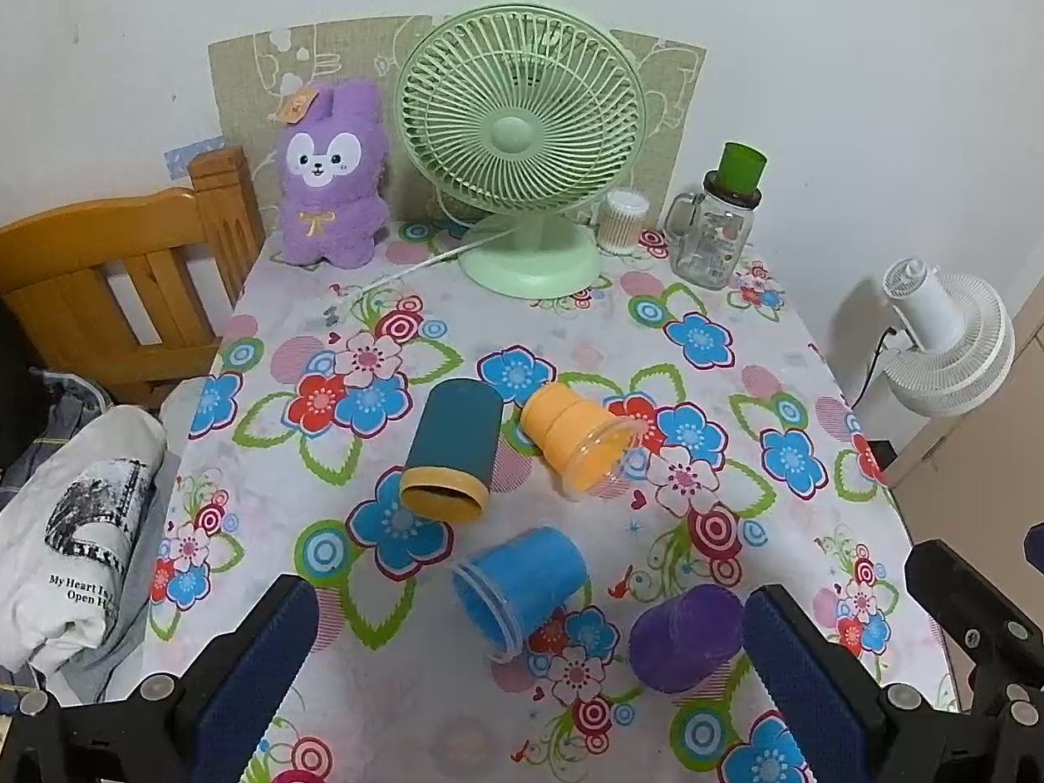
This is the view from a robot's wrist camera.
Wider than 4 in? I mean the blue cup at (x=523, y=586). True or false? False
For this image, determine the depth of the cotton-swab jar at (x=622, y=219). 59.7 cm
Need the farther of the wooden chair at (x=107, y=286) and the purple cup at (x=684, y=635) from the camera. The wooden chair
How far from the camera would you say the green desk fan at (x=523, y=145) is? 37.3 cm
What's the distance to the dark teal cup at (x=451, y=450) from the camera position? 37.0 cm
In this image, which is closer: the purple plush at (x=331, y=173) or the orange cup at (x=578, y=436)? The orange cup
